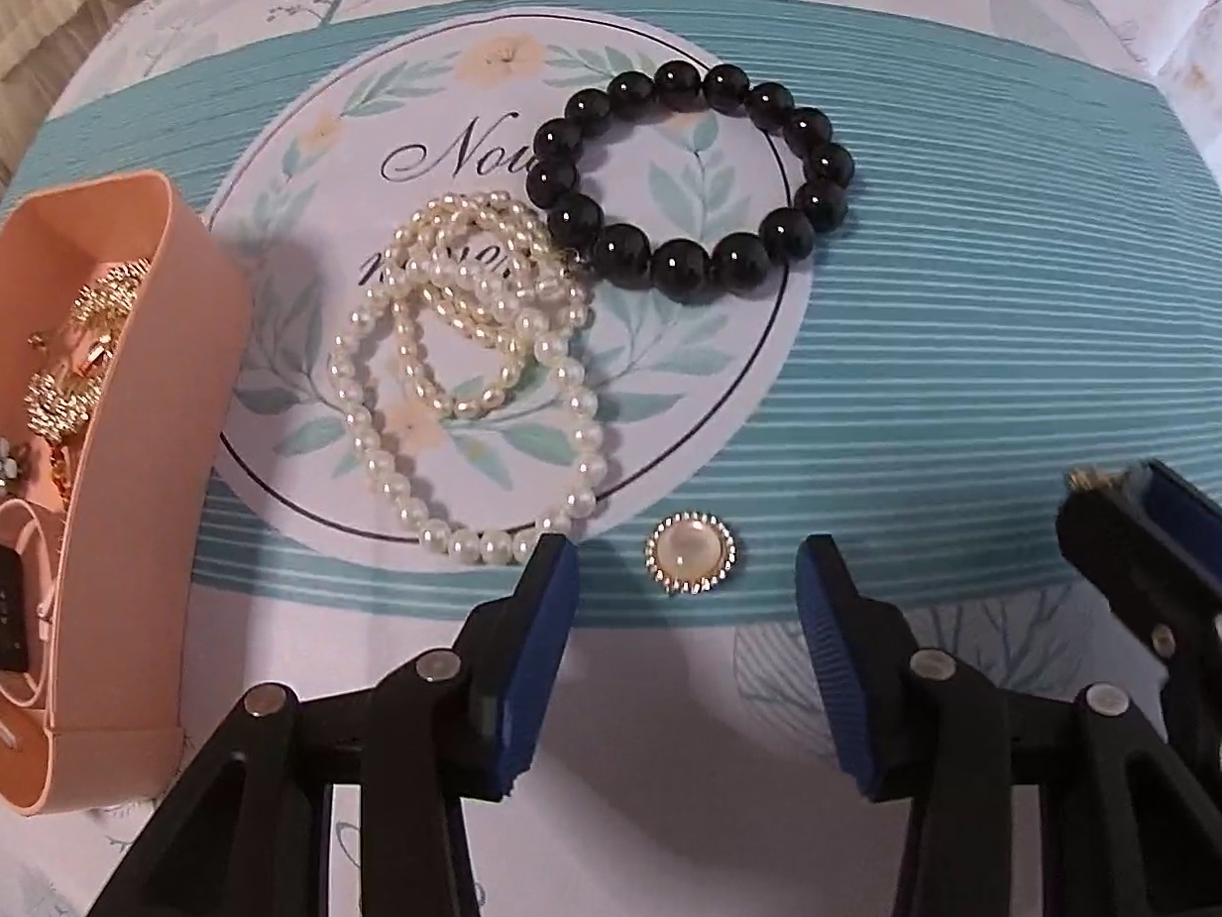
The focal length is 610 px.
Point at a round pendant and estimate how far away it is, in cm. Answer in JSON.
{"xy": [691, 549], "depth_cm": 12.8}
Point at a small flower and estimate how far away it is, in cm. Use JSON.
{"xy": [503, 57], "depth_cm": 19.2}
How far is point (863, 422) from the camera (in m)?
0.15
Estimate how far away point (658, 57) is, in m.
0.20
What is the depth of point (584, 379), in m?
0.14
